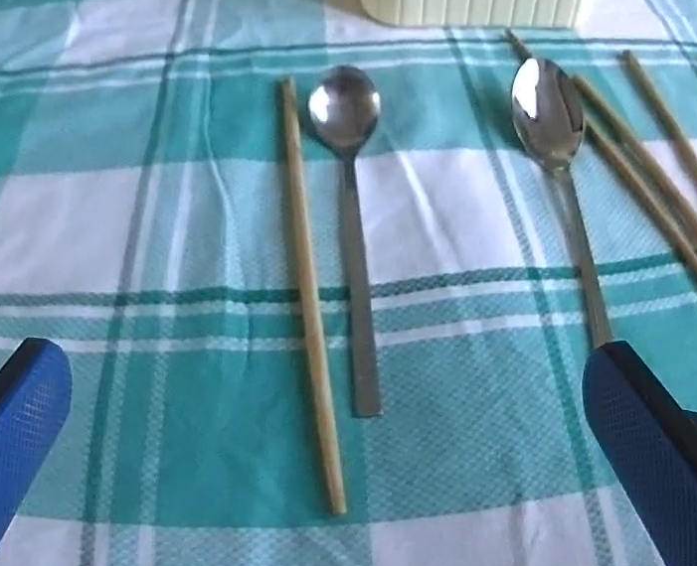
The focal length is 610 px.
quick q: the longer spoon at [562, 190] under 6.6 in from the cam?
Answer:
nope
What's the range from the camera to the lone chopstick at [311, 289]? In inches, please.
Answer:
roughly 9.8 in
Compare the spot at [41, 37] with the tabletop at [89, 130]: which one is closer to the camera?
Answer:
the tabletop at [89, 130]
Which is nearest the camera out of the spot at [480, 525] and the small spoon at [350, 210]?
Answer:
the spot at [480, 525]
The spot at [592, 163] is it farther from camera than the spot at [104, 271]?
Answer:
yep
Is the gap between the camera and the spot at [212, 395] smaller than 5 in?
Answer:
nope
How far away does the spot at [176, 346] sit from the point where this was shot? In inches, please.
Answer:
roughly 9.2 in
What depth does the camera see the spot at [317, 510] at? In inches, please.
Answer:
roughly 7.9 in
